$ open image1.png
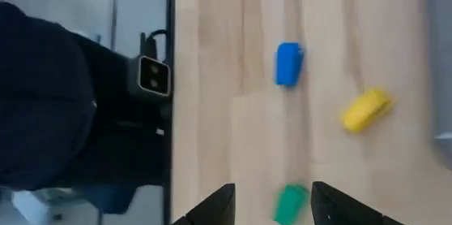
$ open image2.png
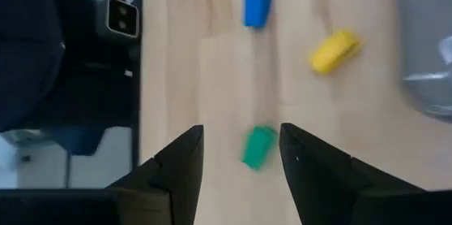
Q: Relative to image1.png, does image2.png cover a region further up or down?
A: down
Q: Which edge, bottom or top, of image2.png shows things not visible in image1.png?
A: bottom
